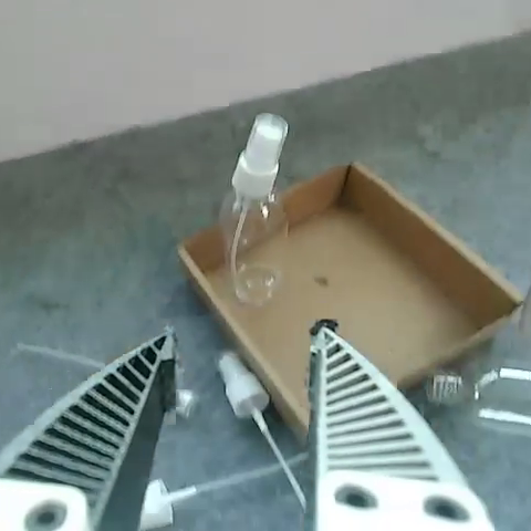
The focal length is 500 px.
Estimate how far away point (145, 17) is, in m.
0.426
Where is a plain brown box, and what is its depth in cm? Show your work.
Position in the image: (372, 264)
Edge pixels: (238, 346), (443, 229)
Span in pixels = √((443 - 238)² + (346 - 229)²) = 236 px
Physical span ≈ 15.5 cm
Distance = focal length · physical span / span in pixels = 500 · 15.5 / 236 = 32.8 cm
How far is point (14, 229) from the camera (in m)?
0.435
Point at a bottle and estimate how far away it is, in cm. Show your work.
Position in the image: (253, 220)
Edge pixels: (221, 209), (283, 209)
Span in pixels = 283 - 221 = 62 px
Physical span ≈ 3.8 cm
Distance = focal length · physical span / span in pixels = 500 · 3.8 / 62 = 30.6 cm
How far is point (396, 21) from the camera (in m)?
0.480
